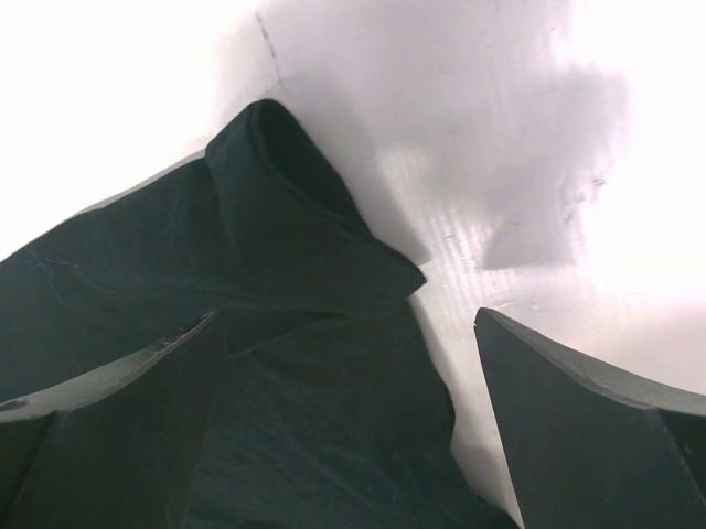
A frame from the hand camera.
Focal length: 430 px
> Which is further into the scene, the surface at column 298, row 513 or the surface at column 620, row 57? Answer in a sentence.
The more distant is the surface at column 298, row 513.
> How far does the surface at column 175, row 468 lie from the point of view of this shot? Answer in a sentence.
It's about 10.5 centimeters away.
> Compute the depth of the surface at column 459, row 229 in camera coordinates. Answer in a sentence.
I'd estimate 16.3 centimeters.
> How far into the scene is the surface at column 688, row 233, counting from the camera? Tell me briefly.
Estimated at 13.9 centimeters.
